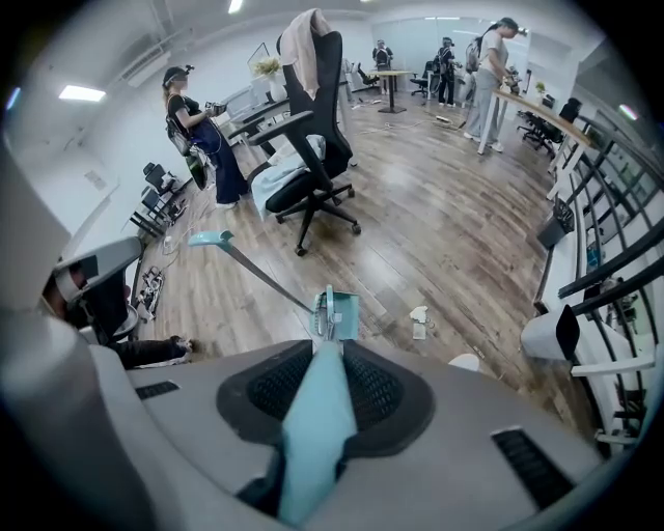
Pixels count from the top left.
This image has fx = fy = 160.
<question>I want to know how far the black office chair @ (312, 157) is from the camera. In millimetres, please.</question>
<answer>Depth: 526 mm.</answer>
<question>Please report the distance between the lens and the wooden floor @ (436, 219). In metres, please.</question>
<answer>About 0.923 m.</answer>
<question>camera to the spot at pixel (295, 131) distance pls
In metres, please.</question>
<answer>Somewhere near 0.407 m.</answer>
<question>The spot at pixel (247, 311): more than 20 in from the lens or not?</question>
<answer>Yes.</answer>
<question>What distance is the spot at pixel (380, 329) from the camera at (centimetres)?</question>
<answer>Its depth is about 73.8 cm.</answer>
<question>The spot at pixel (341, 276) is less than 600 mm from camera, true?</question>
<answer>No.</answer>
